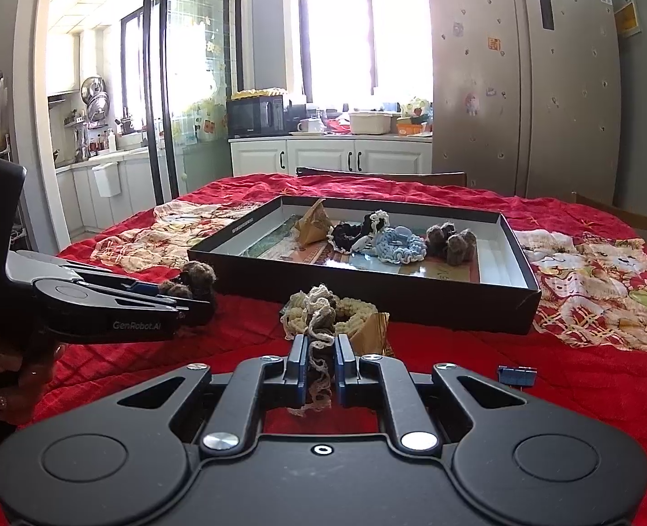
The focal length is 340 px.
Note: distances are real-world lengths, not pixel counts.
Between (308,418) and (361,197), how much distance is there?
47.9 cm

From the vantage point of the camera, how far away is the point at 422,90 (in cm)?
196.7

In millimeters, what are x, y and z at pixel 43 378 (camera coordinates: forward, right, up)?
(133, -159, -66)

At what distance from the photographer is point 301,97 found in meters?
2.141

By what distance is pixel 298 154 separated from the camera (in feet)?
6.663

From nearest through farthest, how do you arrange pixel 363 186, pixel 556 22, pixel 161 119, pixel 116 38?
pixel 363 186 < pixel 556 22 < pixel 161 119 < pixel 116 38

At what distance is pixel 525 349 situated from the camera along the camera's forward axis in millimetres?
218

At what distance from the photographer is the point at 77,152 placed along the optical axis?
3.024m

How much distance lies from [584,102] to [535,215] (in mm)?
1079

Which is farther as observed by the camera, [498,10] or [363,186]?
[498,10]

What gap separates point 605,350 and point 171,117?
2.201 meters

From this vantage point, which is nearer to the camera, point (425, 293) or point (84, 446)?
point (84, 446)

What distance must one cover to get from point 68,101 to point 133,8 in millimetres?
1339

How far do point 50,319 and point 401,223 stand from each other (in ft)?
1.347

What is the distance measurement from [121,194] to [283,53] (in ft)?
6.036

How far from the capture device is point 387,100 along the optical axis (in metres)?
2.056

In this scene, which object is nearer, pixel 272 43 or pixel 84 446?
pixel 84 446

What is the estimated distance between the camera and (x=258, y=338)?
0.840 ft

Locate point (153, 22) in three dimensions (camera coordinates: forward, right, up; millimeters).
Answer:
(1446, -1015, 1435)

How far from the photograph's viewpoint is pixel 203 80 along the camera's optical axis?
202.5cm

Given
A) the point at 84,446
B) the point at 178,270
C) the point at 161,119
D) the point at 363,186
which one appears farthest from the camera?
the point at 161,119

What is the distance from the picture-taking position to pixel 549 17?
900mm

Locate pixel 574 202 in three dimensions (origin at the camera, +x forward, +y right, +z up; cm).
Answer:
(61.1, 57.9, 13.9)
